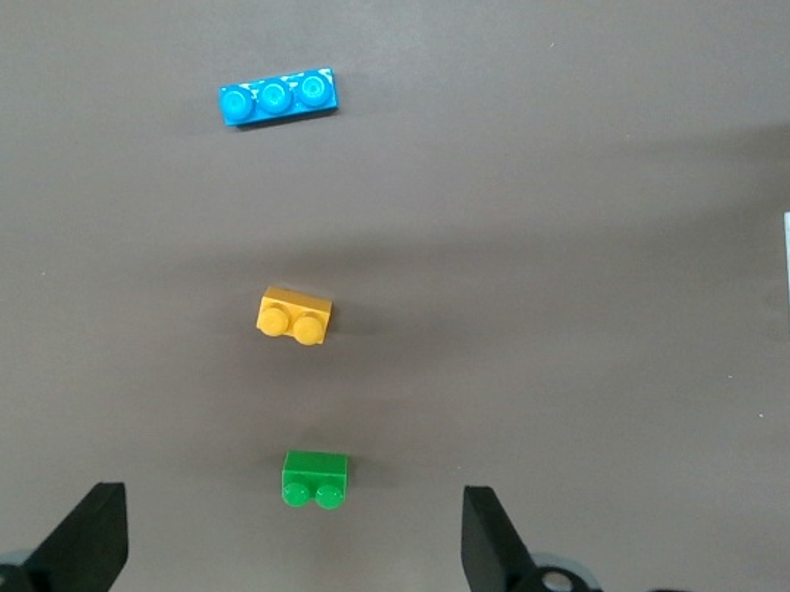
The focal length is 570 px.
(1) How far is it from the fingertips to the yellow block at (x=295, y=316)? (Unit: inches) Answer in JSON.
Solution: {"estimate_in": 13.6}
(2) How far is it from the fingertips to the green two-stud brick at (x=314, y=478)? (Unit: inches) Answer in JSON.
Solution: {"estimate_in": 16.2}
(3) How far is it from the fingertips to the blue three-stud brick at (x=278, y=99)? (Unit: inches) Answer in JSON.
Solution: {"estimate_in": 14.0}
